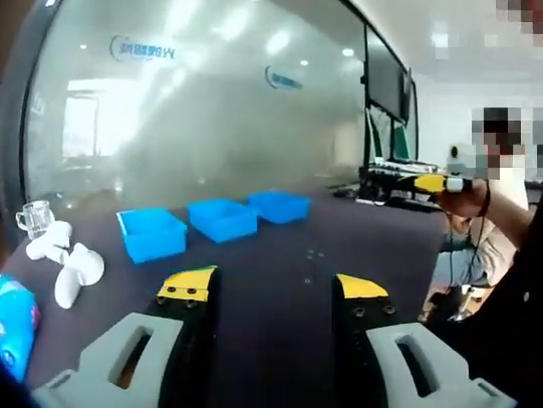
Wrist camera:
the spot at pixel column 354, row 141 camera range	137.1cm.
the spot at pixel column 391, row 36 z distance from camera	144.2cm.
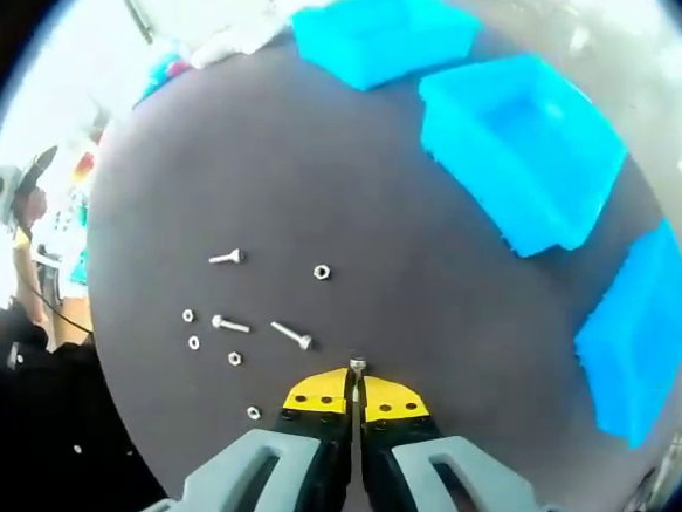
the screw at column 356, row 369 camera range	11.9cm.
the spot at pixel column 274, row 281 z distance from camera	14.1cm.
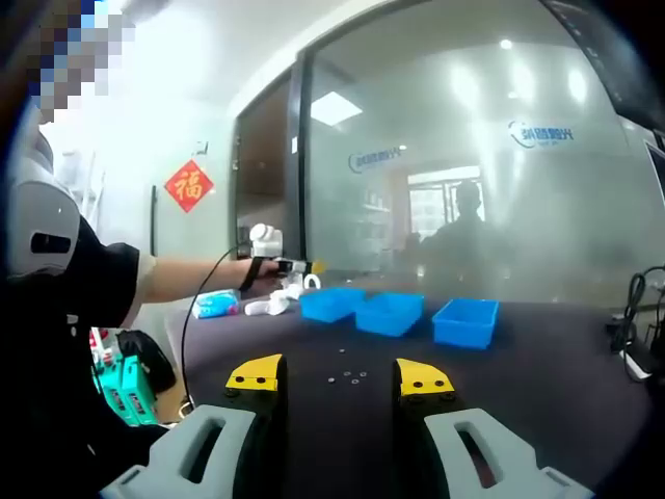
the red ornament at column 189, row 185 camera range	141.1cm.
the spot at pixel column 326, row 92 z distance from camera	90.8cm.
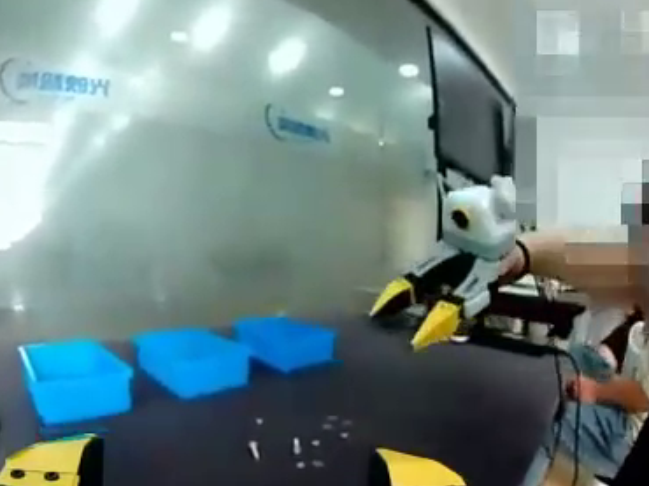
the spot at pixel column 369, row 213 camera range	123.9cm.
the spot at pixel column 356, row 0 z distance from camera	123.4cm.
